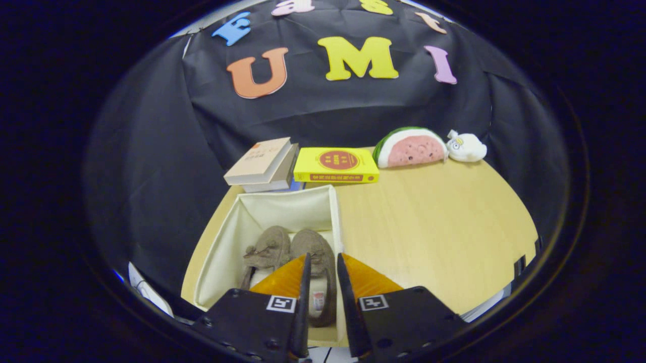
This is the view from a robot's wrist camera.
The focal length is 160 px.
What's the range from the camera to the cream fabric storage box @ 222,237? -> 8.1in
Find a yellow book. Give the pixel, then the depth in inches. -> 337,165, 20.5in
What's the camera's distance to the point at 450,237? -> 11.4in
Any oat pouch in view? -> nope
